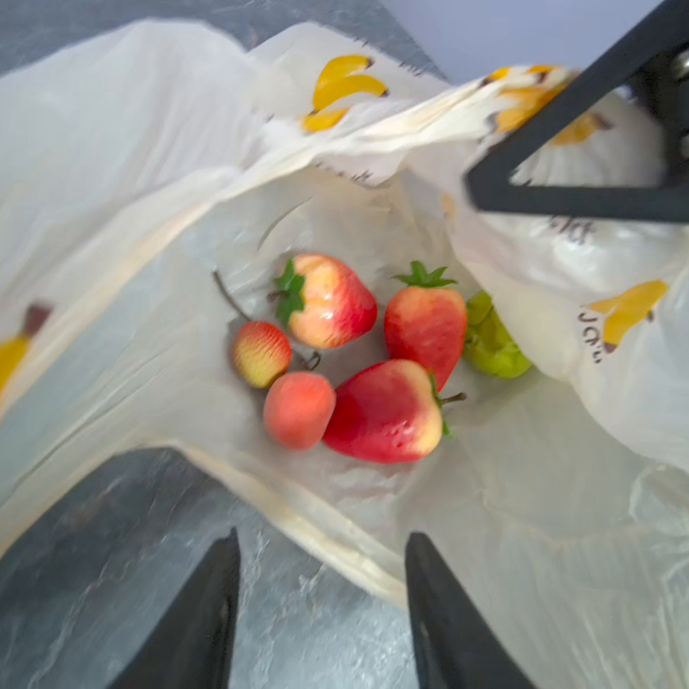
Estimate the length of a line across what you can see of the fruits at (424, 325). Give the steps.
Real size ≈ 5.5 cm
Opposite edges: (385, 315), (464, 335)
Size in the image = √((464 − 385)² + (335 − 315)²) = 81 px
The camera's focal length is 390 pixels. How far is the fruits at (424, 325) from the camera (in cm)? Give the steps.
Distance from the camera = focal length × real size ÷ size in the image = 390 × 5.5 ÷ 81 = 26.5 cm
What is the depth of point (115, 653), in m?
0.182
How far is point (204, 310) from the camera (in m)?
0.253
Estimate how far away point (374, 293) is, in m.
0.303
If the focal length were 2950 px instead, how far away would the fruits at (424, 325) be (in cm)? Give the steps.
Distance from the camera = focal length × real size ÷ size in the image = 2950 × 5.5 ÷ 81 = 200.3 cm
